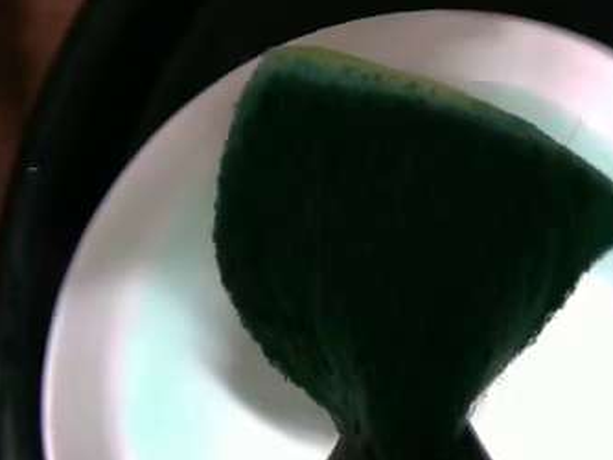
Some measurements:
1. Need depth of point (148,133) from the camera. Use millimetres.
About 157 millimeters
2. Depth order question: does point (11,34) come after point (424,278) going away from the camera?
Yep
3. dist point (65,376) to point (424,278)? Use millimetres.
About 99 millimeters
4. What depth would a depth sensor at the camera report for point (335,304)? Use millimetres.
About 82 millimeters
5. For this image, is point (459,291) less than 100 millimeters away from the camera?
Yep
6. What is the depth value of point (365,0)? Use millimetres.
About 154 millimeters
